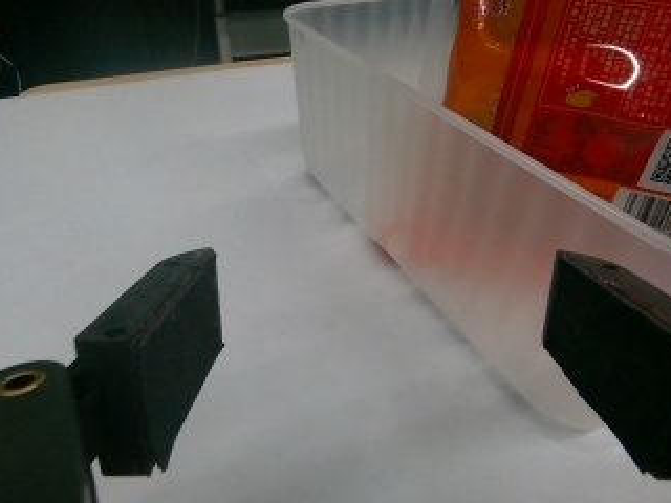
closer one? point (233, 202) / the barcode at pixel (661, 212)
The barcode at pixel (661, 212).

